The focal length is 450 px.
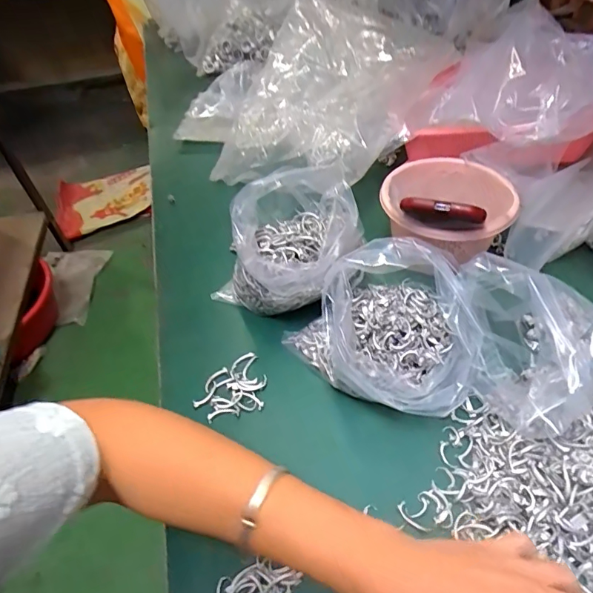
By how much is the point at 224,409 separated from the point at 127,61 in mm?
1239

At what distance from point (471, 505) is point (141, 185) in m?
1.660

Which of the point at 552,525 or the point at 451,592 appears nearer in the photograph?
the point at 451,592

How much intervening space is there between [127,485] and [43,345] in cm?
124.4

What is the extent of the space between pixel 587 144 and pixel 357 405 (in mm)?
491

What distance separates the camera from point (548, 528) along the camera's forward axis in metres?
0.341

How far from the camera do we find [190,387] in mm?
448

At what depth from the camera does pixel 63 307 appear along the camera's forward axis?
4.887 ft

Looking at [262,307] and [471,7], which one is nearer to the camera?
[262,307]

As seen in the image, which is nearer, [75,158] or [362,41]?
[362,41]

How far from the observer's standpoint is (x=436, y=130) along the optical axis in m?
0.615

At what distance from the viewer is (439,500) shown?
36.7 cm

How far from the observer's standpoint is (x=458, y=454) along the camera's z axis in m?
0.394

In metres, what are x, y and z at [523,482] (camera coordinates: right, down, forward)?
(0.178, 0.146, 0.355)

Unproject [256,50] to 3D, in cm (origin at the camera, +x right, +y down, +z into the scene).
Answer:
(-7.7, -48.1, 88.3)

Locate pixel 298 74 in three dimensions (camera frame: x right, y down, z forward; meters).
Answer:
(0.003, -0.340, 0.693)

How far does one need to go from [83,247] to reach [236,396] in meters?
1.495

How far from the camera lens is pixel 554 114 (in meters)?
0.529

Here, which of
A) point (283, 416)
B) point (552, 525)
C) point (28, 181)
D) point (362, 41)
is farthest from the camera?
point (28, 181)

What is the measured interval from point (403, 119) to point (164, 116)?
18.52 inches

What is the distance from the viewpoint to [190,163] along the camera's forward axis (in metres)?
0.713

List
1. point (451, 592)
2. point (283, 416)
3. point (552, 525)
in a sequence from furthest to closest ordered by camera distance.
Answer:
point (283, 416) → point (552, 525) → point (451, 592)

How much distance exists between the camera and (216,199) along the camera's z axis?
693mm
